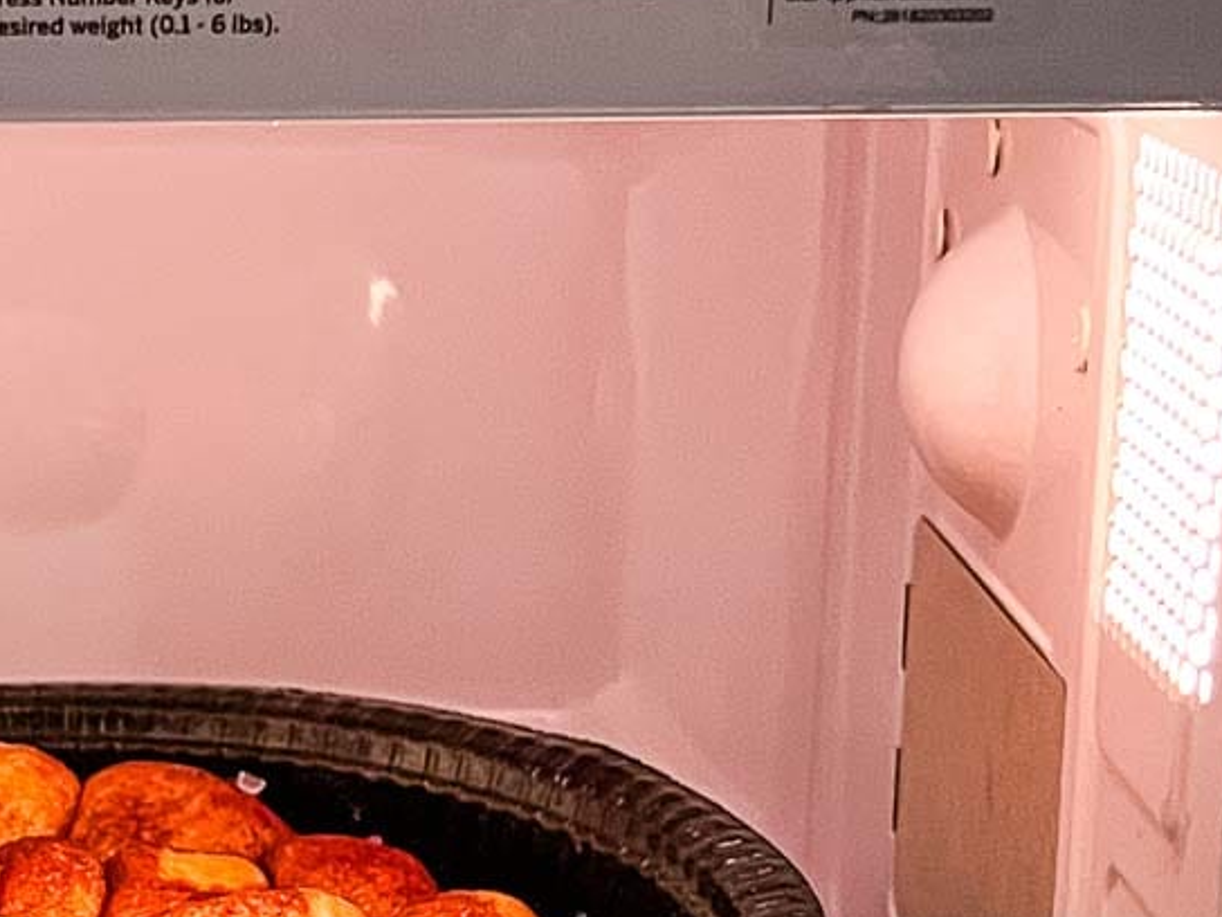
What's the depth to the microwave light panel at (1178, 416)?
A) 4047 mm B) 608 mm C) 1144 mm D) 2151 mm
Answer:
B)
